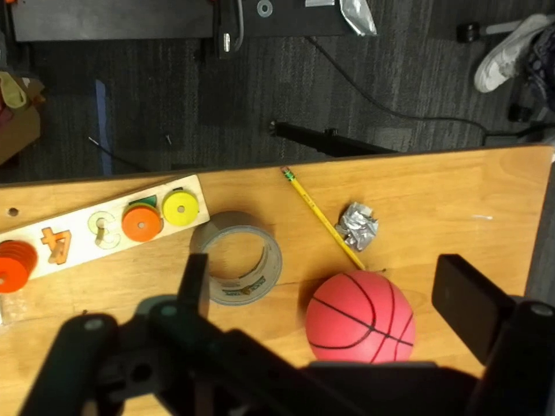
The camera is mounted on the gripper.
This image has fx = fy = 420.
Prompt: After mirroring the image left-to-right, is the orange disc at (142, 221) on the left or right side?
Response: right

Prompt: If the photo were rotated 180 degrees, would the pencil at (286, 171) be to the right or left of the orange disc at (142, 221)?
Response: left

Prompt: If the camera turned toward the basketball at (361, 330) and badly overshot, from which edge of the view would the basketball at (361, 330) leave, right or left?
Response: left

